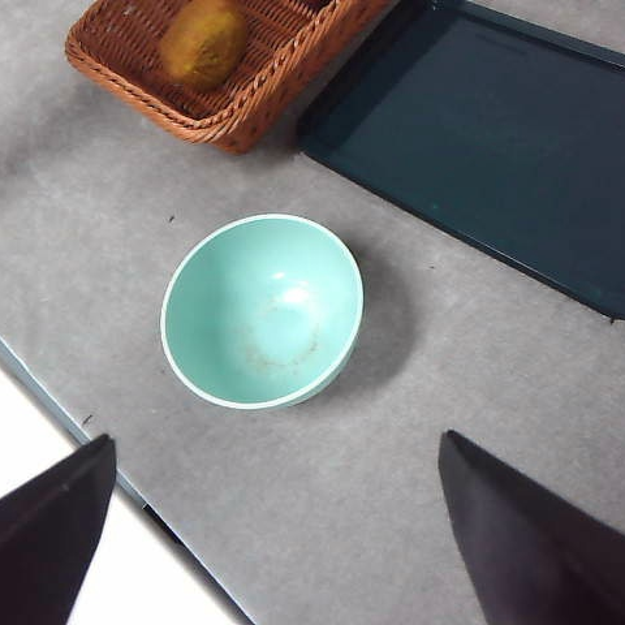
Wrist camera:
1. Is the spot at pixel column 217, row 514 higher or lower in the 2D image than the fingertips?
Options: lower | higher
lower
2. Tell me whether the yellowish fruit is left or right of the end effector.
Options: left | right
left
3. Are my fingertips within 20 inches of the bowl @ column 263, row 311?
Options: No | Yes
Yes
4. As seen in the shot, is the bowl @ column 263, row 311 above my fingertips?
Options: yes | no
yes
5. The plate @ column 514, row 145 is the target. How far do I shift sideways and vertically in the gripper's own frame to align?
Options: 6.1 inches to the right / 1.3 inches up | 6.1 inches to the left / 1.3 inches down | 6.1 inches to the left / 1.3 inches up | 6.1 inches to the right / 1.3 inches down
6.1 inches to the right / 1.3 inches up
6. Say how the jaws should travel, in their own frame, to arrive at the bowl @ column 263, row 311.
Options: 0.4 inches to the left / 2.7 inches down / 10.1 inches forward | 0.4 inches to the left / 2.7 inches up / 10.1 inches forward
0.4 inches to the left / 2.7 inches down / 10.1 inches forward
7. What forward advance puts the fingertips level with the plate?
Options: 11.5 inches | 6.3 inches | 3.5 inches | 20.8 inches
11.5 inches
